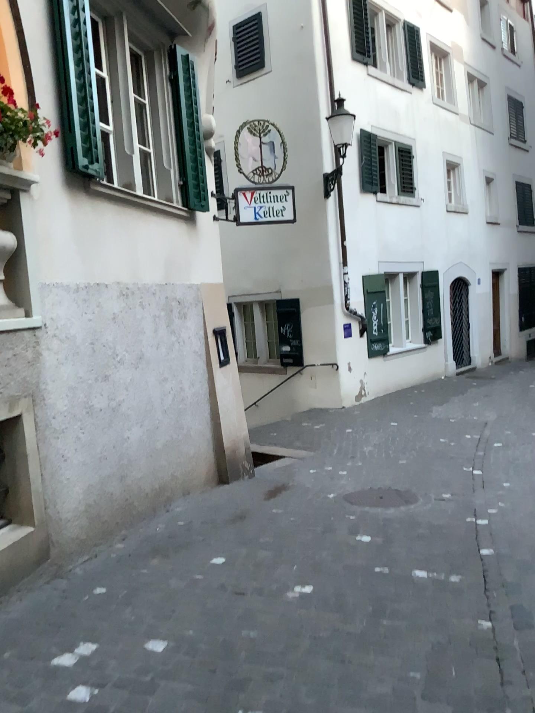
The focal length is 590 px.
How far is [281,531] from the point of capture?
14.6 ft

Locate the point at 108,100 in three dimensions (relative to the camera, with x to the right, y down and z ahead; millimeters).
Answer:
(-1182, -1864, 4449)

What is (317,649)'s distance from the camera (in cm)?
269

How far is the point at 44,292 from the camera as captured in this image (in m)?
3.76

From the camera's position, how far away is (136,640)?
2770 millimetres

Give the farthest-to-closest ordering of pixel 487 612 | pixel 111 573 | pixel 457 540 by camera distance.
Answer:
pixel 457 540, pixel 111 573, pixel 487 612

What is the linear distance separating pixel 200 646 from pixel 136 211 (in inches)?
137

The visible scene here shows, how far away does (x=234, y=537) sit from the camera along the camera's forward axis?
434 cm

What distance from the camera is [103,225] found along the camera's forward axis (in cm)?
446

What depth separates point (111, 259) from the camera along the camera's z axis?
15.0ft

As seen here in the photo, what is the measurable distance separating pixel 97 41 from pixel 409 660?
14.2 ft

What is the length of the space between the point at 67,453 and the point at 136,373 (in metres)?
1.14

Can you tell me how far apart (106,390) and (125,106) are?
2297 millimetres

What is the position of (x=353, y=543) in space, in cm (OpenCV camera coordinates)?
(62, 137, 418)

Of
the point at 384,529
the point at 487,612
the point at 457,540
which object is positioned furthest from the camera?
the point at 384,529

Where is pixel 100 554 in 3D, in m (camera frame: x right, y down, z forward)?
(-1.13, 1.40, 4.03)

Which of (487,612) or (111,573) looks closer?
(487,612)

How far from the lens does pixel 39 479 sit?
141 inches

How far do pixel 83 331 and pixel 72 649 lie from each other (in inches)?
83.2

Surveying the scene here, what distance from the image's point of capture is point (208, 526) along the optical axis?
4641 millimetres

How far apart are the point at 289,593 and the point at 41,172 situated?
2.98 meters

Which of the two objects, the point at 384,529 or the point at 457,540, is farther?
the point at 384,529
